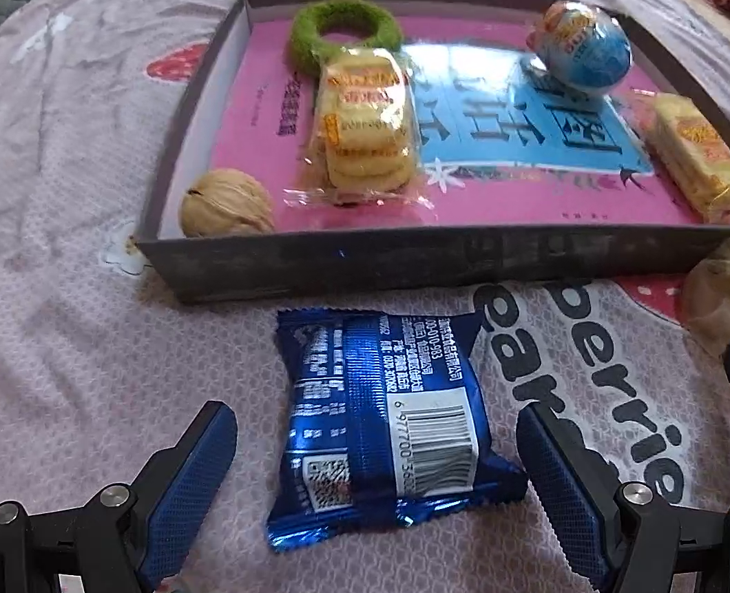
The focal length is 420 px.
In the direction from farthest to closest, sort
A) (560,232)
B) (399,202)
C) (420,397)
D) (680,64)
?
(680,64) → (399,202) → (560,232) → (420,397)

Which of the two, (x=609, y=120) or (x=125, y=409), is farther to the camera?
(x=609, y=120)

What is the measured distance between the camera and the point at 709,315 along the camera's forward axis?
12.6 centimetres

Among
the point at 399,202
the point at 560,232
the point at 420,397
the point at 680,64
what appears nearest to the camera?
the point at 420,397

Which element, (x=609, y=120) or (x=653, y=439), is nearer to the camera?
(x=653, y=439)

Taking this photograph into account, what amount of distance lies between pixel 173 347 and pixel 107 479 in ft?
0.169

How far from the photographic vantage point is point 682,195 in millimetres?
172

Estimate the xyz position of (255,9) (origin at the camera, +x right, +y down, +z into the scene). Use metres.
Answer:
(-0.078, -0.200, 0.241)

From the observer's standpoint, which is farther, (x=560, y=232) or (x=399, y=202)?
(x=399, y=202)

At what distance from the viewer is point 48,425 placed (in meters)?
0.114

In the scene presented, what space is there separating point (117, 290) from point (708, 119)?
335 millimetres

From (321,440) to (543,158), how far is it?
0.523 feet

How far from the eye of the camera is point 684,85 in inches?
7.91

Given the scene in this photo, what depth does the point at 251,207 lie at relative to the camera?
0.442 ft

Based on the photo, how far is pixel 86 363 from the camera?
0.129 metres

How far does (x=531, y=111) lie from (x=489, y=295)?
0.119 meters

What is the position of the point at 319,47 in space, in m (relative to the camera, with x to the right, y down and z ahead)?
(-0.026, -0.135, 0.202)

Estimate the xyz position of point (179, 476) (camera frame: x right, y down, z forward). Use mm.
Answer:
(-41, 39, 81)

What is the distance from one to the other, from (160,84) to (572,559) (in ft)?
0.974

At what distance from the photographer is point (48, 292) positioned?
14.2 centimetres

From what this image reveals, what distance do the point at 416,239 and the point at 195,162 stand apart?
10.6 centimetres

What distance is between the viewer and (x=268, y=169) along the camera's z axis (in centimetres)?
17.8

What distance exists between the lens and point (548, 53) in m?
0.202
